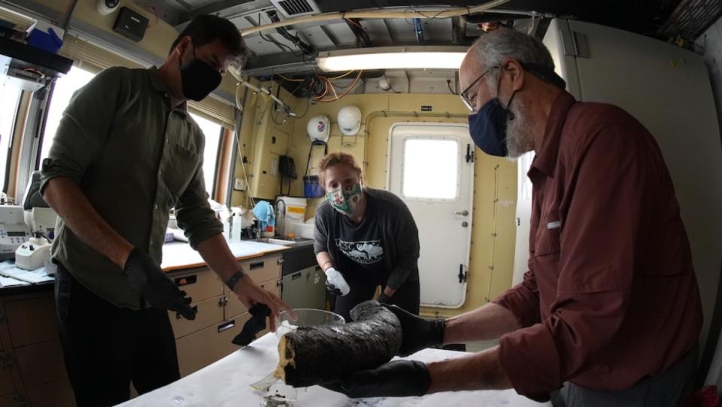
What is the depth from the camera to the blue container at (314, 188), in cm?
404.7
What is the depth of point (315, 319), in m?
0.800
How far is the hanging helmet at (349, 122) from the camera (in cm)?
386.7
